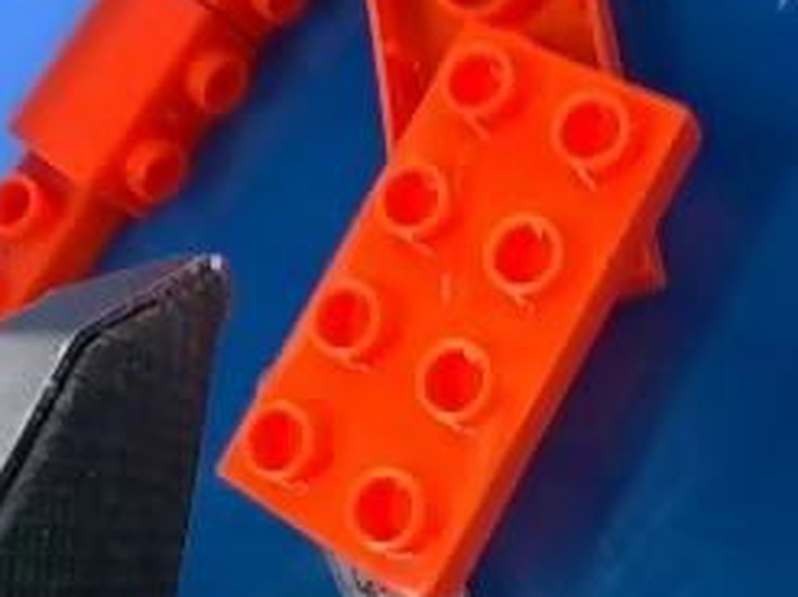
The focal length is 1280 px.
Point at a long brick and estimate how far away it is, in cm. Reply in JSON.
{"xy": [459, 300], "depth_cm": 14.2}
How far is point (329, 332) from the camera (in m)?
0.14
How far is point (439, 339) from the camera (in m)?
0.14
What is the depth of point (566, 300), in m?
0.14
